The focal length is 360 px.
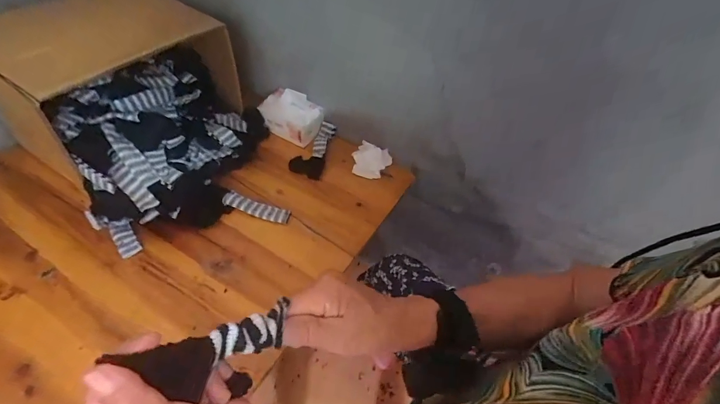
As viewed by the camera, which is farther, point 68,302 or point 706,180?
point 706,180

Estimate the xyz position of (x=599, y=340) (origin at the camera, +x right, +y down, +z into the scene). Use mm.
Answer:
(165, 95, 248)

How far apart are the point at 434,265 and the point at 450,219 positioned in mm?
140

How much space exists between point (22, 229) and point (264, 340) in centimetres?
65.1

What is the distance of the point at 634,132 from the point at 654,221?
0.22 metres

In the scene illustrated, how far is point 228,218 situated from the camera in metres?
0.69

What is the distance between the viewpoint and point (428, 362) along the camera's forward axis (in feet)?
1.13

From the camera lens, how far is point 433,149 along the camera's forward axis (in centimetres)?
72.5

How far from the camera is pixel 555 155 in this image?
2.299ft

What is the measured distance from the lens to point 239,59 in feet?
3.46

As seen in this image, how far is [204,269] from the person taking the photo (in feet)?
2.07

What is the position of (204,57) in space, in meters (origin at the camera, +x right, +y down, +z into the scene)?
(-0.320, -0.299, 0.745)

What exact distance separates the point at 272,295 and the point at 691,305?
53.6 cm

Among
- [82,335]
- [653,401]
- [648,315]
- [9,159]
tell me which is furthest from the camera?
[9,159]

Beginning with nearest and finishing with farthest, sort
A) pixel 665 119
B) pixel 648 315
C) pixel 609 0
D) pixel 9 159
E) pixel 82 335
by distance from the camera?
pixel 648 315 < pixel 609 0 < pixel 82 335 < pixel 665 119 < pixel 9 159

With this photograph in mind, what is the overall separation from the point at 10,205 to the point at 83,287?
0.810 feet

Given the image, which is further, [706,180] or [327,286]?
[706,180]

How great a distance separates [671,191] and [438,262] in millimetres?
499

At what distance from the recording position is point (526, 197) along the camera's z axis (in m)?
0.78

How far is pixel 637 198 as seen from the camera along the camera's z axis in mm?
743

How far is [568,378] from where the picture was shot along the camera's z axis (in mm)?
243

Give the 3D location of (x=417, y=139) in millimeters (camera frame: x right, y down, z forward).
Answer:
(113, -124, 711)

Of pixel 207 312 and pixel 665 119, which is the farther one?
pixel 665 119
